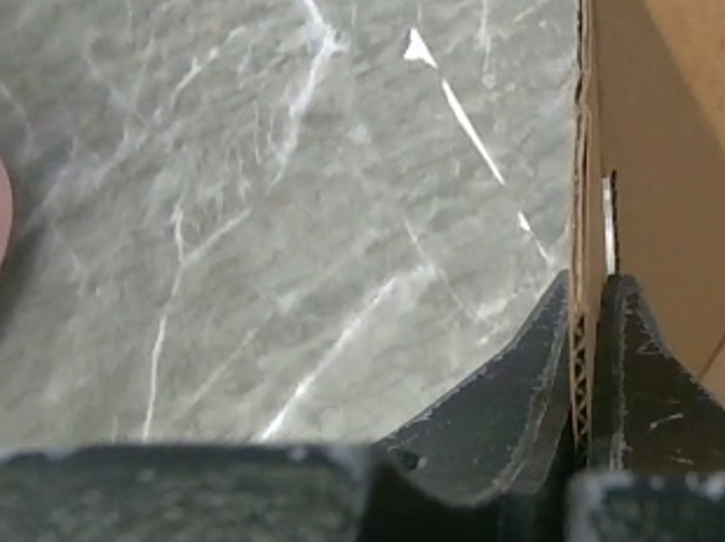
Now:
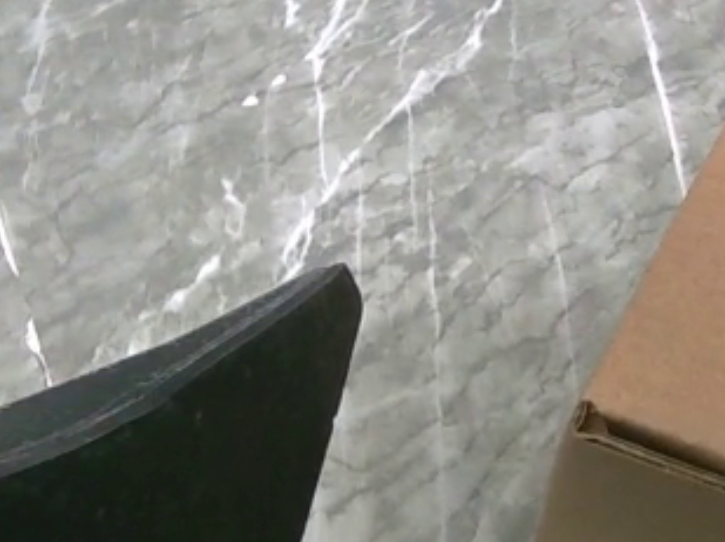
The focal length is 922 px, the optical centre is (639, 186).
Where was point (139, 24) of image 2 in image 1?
[547, 23]
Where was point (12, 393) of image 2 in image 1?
[518, 256]
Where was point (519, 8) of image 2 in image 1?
out of view
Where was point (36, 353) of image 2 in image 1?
[527, 230]
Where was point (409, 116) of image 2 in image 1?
out of view
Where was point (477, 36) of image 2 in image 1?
out of view
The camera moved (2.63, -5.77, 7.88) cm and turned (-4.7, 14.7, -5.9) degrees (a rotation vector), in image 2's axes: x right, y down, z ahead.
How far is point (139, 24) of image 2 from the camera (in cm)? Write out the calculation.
In image 1: (547, 23)
Lens distortion: small
Without the rotation = (547, 23) rotated by (4.7, -14.7, 5.9) degrees = (315, -91)
Parallax in x = 315 - 139 = 176 px
Pixels from centre = 315 - 639 = -324 px
Depth = (focal length * move right - pixels from centre * move ahead) / parallax = (922 * 2.63 - (-324) * 7.88) / 176 = (2424.86 - (-2553.12)) / 176 = 4977.98 / 176 = 28.3 cm
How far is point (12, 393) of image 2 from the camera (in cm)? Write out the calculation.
In image 1: (518, 256)
Lens distortion: too large to triangulate
Depth by eye: about 20.9 cm
